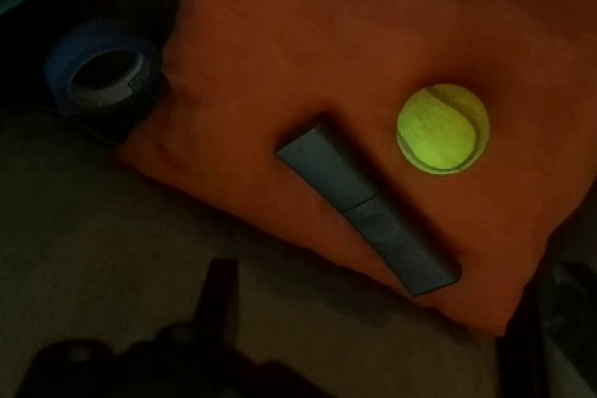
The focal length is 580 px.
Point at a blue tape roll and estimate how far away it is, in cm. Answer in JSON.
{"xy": [67, 71], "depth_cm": 51.1}
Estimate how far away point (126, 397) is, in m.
0.11
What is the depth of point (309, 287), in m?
0.56
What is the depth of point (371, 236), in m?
0.48
